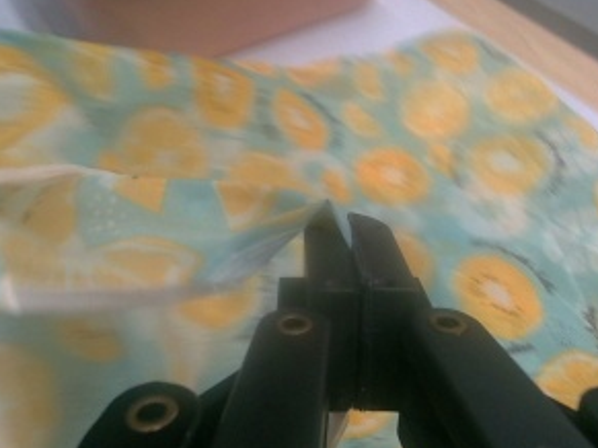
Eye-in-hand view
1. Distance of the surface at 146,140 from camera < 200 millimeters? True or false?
False.
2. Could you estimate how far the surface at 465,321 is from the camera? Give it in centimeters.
7.2 centimeters.
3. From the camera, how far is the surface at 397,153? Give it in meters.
0.292 meters.
